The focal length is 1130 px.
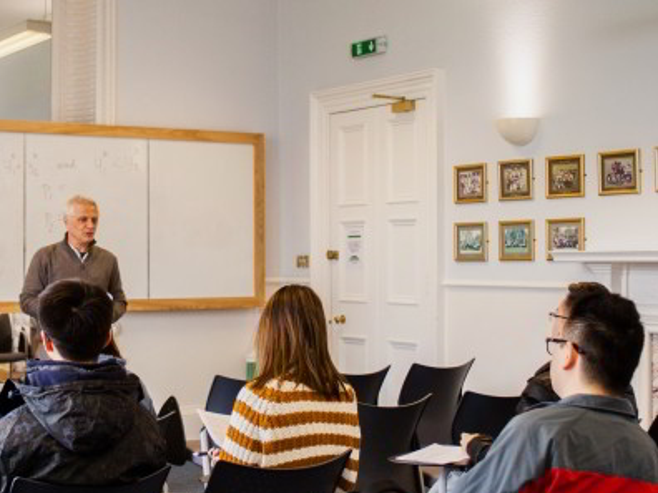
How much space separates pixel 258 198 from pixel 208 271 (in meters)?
0.69

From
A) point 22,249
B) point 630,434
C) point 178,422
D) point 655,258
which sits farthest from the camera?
point 22,249

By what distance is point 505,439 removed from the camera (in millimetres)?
2588

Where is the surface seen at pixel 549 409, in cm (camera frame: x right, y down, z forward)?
(49, 36, 262)

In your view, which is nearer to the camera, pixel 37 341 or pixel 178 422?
pixel 178 422

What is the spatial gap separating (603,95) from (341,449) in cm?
372

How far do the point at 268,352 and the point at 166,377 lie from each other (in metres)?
4.76

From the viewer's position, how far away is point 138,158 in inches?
305

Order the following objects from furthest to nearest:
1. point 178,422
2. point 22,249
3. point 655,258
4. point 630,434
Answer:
point 22,249, point 655,258, point 178,422, point 630,434

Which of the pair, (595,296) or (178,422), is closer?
(595,296)

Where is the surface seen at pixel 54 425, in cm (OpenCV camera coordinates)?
(-67, 44, 272)

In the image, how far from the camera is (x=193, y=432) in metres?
8.30

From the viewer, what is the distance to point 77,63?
787 cm

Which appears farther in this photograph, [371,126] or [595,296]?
[371,126]

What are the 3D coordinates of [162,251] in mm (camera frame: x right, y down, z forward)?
(-1169, 36, 7853)

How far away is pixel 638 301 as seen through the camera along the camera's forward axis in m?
6.09

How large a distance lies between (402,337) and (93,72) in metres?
2.81

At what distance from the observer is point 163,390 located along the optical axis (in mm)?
7951

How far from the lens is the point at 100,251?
6206mm

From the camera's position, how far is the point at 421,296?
744cm

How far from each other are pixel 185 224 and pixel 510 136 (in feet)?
7.97

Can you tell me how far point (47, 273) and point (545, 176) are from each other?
2902mm

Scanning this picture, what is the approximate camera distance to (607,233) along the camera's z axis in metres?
6.39
